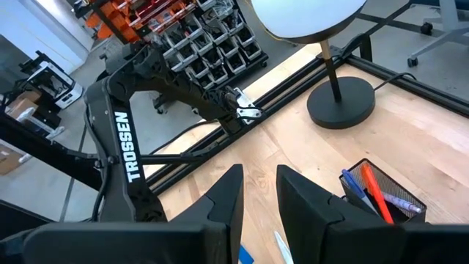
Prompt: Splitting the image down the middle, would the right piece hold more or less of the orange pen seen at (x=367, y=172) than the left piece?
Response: more

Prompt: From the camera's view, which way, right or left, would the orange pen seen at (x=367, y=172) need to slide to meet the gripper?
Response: left

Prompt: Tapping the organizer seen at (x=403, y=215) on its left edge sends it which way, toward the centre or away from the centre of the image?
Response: away from the centre

